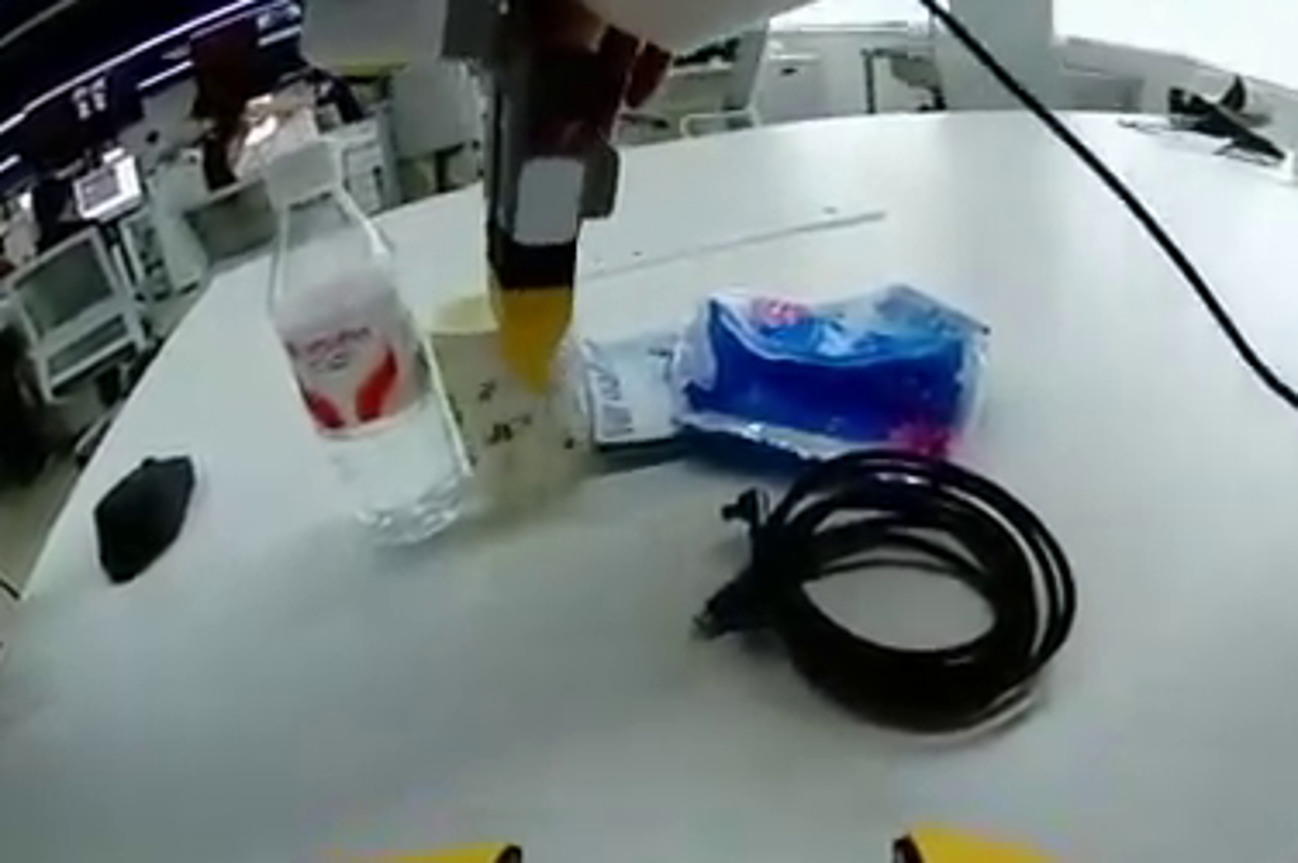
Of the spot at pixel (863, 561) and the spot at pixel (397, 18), the spot at pixel (863, 561) is lower.
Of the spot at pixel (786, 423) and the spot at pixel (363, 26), the spot at pixel (786, 423) is lower.
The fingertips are 6.9cm off the table.
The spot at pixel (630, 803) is 0.0cm above the table.
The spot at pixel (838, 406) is 2.0cm above the table.
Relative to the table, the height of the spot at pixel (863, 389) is 2.8cm.
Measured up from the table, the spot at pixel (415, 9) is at 20.9cm.
